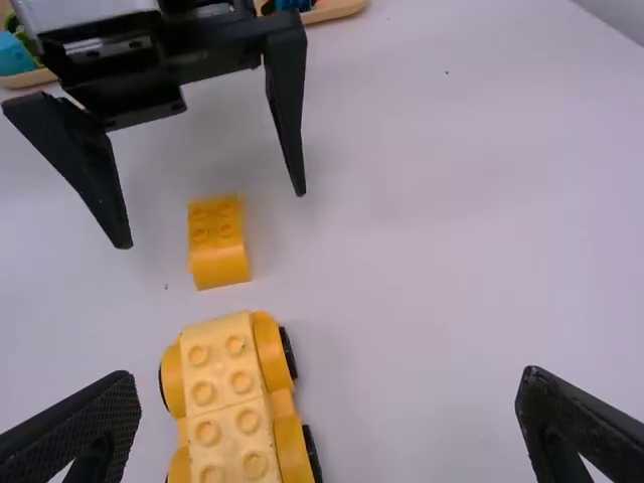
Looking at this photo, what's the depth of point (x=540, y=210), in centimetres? 25.5
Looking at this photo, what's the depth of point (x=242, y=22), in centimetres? 18.2
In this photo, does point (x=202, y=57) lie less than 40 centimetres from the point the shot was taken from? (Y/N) Y
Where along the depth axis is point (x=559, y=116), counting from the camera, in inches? 12.0
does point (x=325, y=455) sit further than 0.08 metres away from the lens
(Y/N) Y
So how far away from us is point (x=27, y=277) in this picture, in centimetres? 24.4
